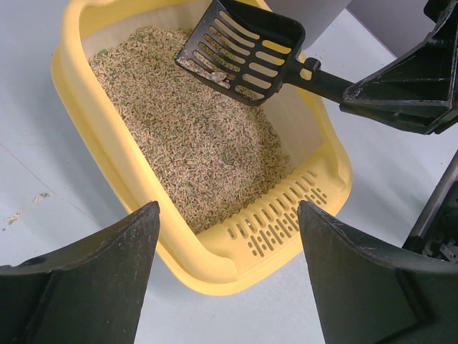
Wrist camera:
Prompt: Is the gripper currently to the right of the black slotted scoop located at <242, 49>, so that it must move left?
A. Yes B. No
Response: B. No

Prompt: Does the handle located at <323, 84> lie left or right of the jaws?
A. right B. left
Response: A. right

Prompt: Is 10 cm more than the distance from the fingertips to the yellow litter box located at <222, 261>?
A. Yes B. No
Response: B. No

